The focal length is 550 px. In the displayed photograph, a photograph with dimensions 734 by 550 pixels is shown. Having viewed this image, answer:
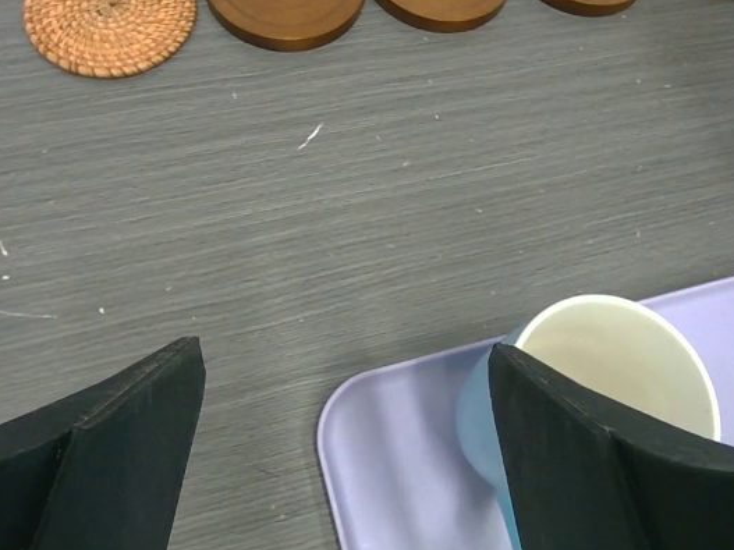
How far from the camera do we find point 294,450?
275 millimetres

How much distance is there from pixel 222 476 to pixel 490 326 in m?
0.165

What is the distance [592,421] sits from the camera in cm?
9.0

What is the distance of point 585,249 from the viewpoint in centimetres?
33.7

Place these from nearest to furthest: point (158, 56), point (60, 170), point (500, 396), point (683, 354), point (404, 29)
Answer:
point (500, 396), point (683, 354), point (60, 170), point (158, 56), point (404, 29)

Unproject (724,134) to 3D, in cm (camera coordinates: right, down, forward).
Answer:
(24.7, -9.7, 38.2)

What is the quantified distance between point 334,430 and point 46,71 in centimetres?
28.0

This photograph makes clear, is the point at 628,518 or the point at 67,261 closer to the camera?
the point at 628,518

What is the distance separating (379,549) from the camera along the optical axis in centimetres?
26.1

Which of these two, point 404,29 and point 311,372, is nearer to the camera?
point 311,372

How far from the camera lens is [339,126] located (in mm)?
345

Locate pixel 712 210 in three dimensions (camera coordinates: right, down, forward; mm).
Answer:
(224, -42, 358)

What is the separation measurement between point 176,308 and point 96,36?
18.7cm

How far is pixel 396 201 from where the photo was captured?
33.2cm

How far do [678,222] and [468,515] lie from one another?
229 mm

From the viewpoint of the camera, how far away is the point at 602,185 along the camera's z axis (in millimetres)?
355

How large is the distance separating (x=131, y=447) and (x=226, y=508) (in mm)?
185

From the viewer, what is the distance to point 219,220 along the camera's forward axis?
31.4 cm

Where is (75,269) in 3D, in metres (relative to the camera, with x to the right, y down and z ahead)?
(-0.159, -0.003, 0.293)

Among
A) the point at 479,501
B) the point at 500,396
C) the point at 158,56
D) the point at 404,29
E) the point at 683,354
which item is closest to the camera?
the point at 500,396

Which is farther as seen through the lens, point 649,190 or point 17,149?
point 649,190

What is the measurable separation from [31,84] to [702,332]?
17.00 inches

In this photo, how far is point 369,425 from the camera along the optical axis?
0.281 meters
